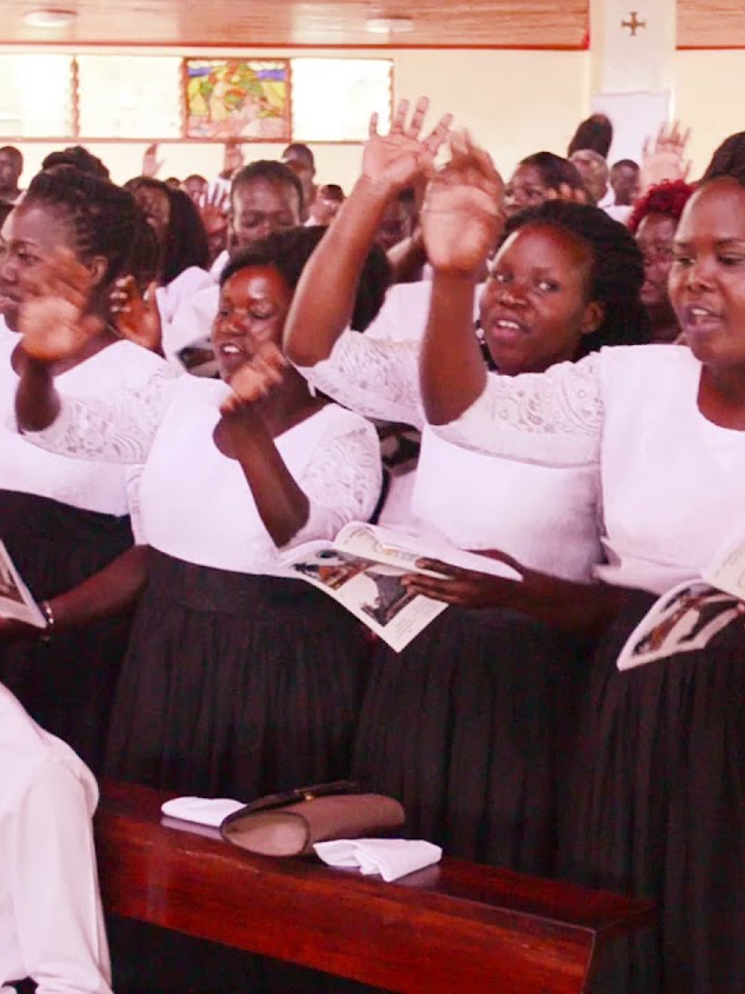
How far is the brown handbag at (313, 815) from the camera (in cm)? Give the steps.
Edge pixels: (226, 841), (394, 799)
Physical span ≈ 26.2 cm
Span in pixels = √((394 − 226)² + (841 − 799)²) = 173 px
Focal length ≈ 1850 px
Depth = focal length × physical span / span in pixels = 1850 × 26.2 / 173 = 280.2 cm
